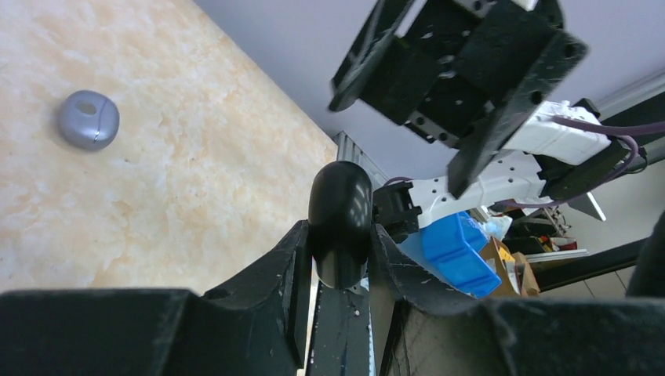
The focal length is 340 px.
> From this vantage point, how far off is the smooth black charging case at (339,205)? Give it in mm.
approximately 119 mm
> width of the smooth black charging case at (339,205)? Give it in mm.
approximately 23 mm
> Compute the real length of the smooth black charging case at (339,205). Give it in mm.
approximately 50 mm
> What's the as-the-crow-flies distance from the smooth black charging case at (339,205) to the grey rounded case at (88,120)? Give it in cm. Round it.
approximately 32 cm
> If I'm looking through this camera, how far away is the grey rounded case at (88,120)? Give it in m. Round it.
approximately 0.32 m
